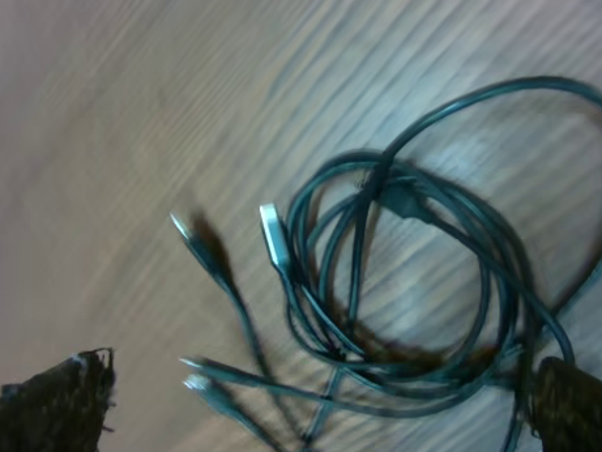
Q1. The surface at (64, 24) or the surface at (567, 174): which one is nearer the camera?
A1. the surface at (567, 174)

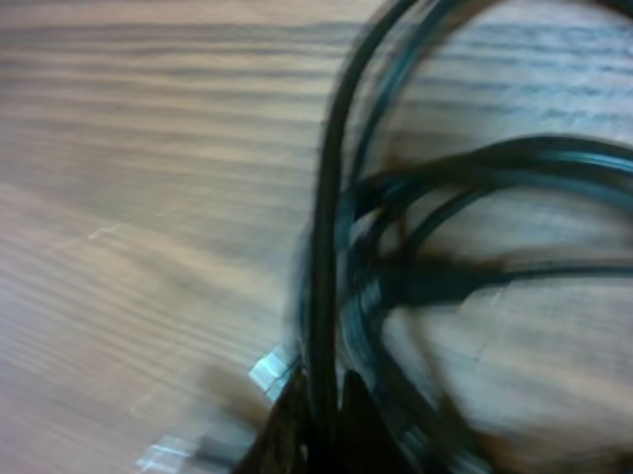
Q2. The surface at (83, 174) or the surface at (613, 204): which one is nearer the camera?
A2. the surface at (613, 204)

